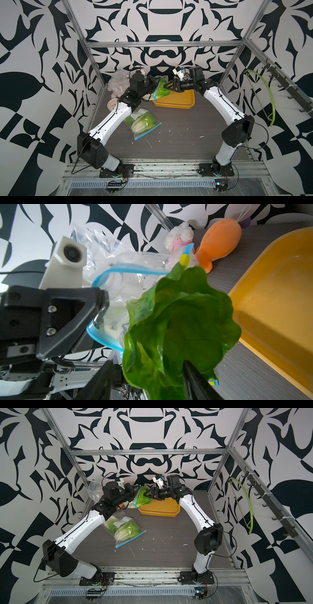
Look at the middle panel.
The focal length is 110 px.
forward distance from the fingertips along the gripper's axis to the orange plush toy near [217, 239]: 13 inches.
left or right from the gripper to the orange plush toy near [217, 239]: Right.
